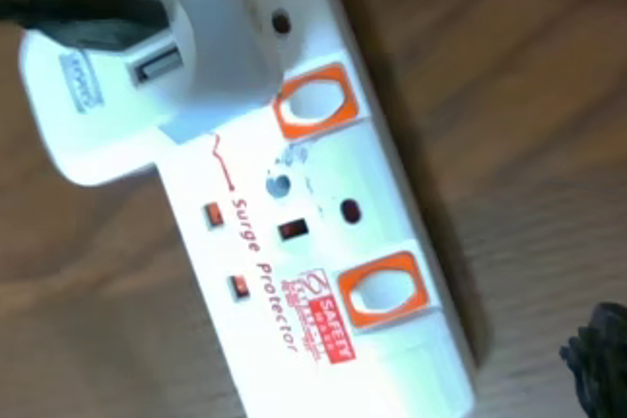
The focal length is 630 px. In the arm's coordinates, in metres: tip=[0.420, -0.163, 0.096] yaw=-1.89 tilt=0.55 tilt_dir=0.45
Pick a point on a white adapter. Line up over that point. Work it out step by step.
White adapter: at (218, 72)
Spot straight below the gripper: (360, 268)
Offset right in the picture ≈ -0.026 m
Offset up in the picture ≈ 0.050 m
Picture right, in the arm's axes = (cos(yaw), sin(yaw)) = (cos(-1.89), sin(-1.89)) = (-0.314, -0.949)
Picture up, in the arm's axes = (-sin(yaw), cos(yaw)) = (0.949, -0.314)
Move = offset right × picture right + offset up × picture up = -0.026 × (-0.314, -0.949) + 0.050 × (0.949, -0.314) = (0.056, 0.009) m
Goal = tip + move = (0.420, -0.163) + (0.056, 0.009) = (0.476, -0.154) m
Length of the move = √(0.056² + 0.009²) = 0.057 m
Already lined up (within 0.02 m)? 0.057 ≥ 0.02, so no
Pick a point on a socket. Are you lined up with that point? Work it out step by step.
Socket: at (305, 212)
Spot straight below the gripper: (360, 268)
Offset right in the picture ≈ -0.015 m
Offset up in the picture ≈ 0.014 m
Picture right, in the arm's axes = (cos(yaw), sin(yaw)) = (cos(-1.89), sin(-1.89)) = (-0.314, -0.949)
Picture up, in the arm's axes = (-sin(yaw), cos(yaw)) = (0.949, -0.314)
Move = offset right × picture right + offset up × picture up = -0.015 × (-0.314, -0.949) + 0.014 × (0.949, -0.314) = (0.018, 0.010) m
Goal = tip + move = (0.420, -0.163) + (0.018, 0.010) = (0.438, -0.153) m
Length of the move = √(0.018² + 0.010²) = 0.021 m
Lined up (within 0.02 m)? 0.021 ≥ 0.02, so no
